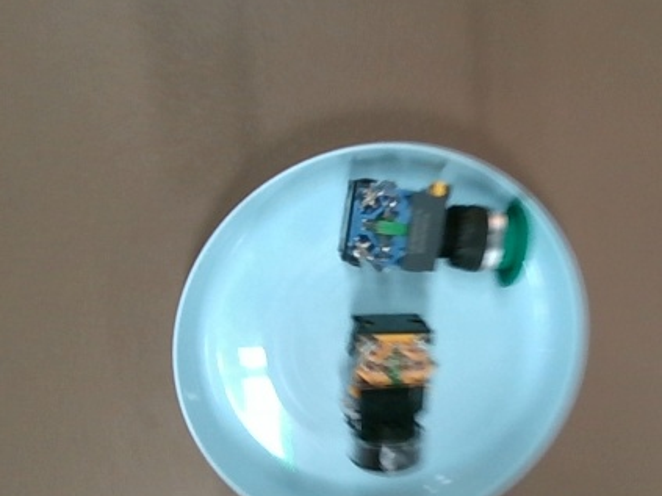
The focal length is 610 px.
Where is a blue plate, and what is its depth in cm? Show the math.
Location: (273, 296)
Endpoints: (174, 340), (586, 340)
Apparent size = 586 - 174 = 412 px
Real size ≈ 18.6 cm
Depth = focal length × real size / apparent size = 610 × 18.6 / 412 = 27.5 cm
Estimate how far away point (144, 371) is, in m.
0.268
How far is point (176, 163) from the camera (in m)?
0.250
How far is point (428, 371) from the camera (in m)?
0.267
